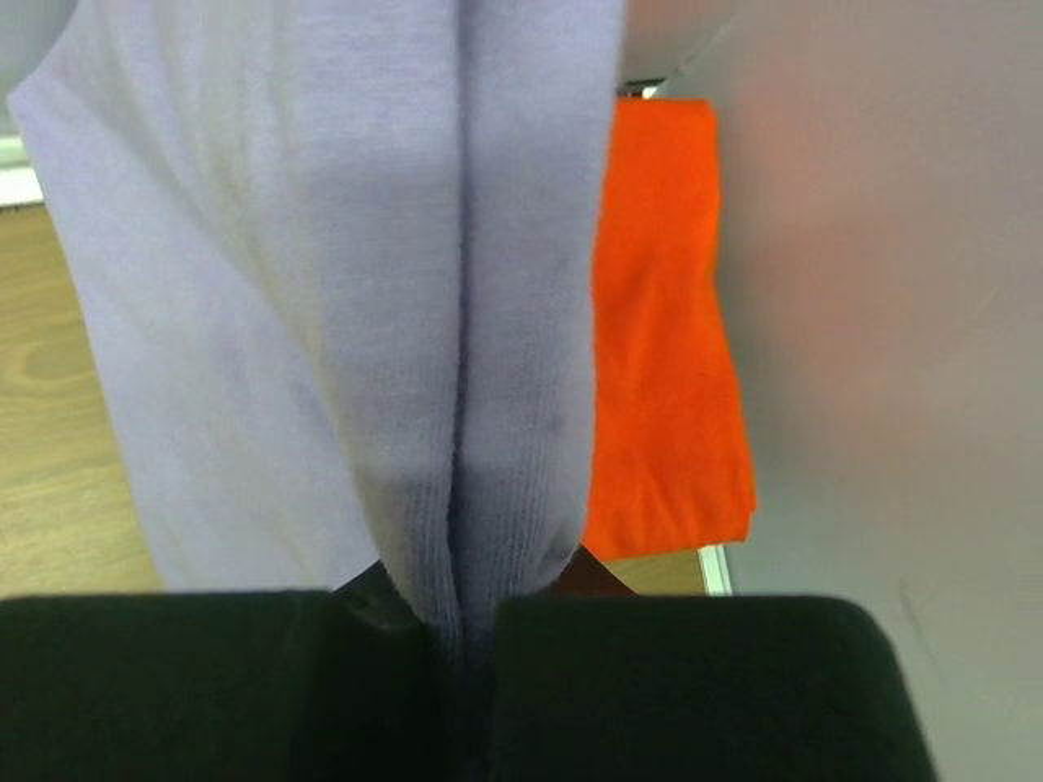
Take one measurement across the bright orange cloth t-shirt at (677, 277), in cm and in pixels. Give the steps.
True size ≈ 20.5 cm
Endpoints: (667, 552), (685, 101)
Size in pixels = √((685 − 667)² + (552 − 101)²) = 451 px
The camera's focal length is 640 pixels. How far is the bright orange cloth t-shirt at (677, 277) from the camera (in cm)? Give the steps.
Depth = focal length × true size / size in pixels = 640 × 20.5 / 451 = 29.1 cm
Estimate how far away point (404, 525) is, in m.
0.08
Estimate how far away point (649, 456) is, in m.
0.28
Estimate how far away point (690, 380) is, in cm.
29.0
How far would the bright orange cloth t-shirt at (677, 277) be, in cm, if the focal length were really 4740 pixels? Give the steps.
Depth = focal length × true size / size in pixels = 4740 × 20.5 / 451 = 215.5 cm
